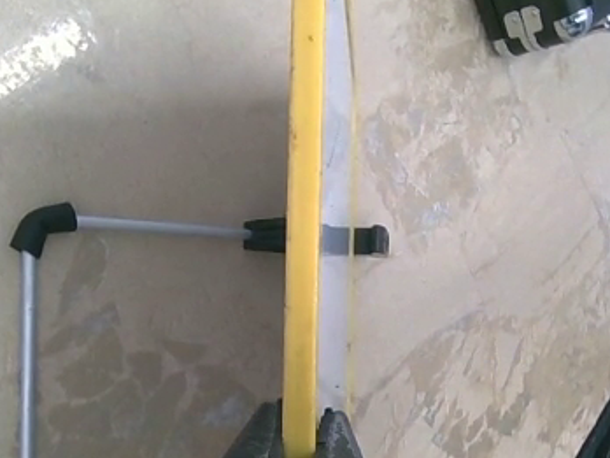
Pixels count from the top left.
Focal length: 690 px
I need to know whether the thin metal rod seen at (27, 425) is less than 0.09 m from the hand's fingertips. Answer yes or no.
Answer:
No.
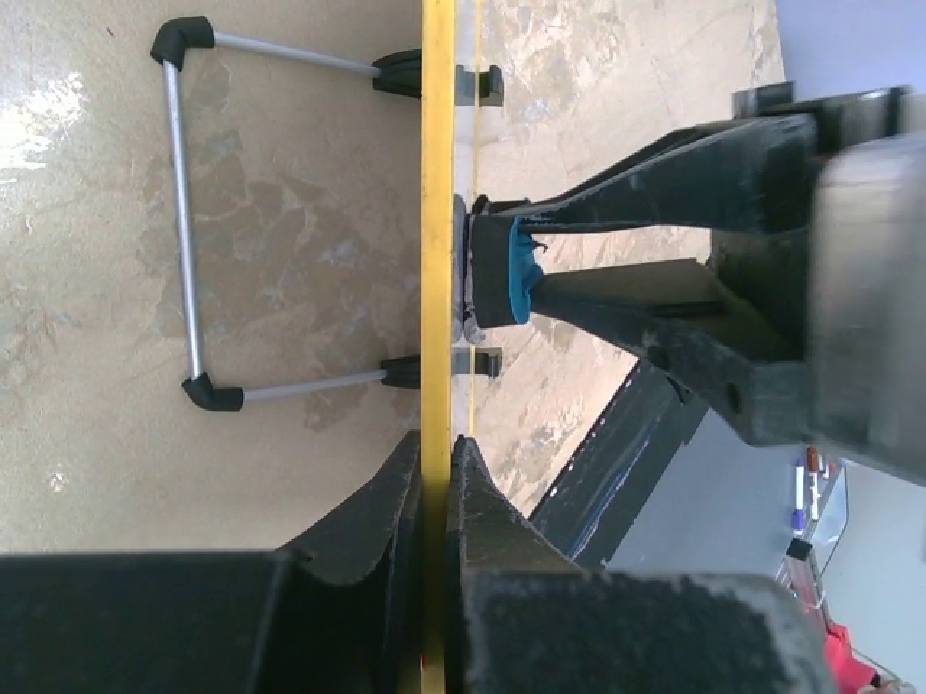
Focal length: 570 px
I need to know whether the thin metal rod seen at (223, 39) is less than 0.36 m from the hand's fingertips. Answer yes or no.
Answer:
Yes.
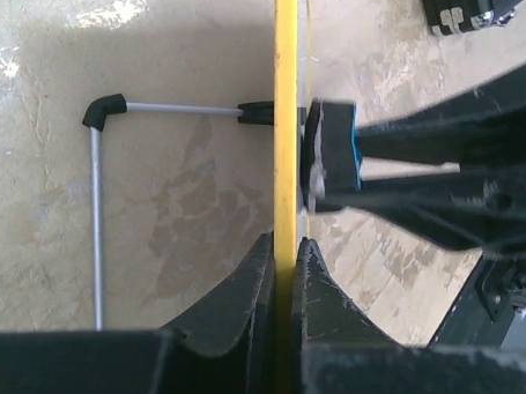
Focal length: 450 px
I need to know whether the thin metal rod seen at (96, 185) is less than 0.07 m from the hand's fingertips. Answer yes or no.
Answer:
No.
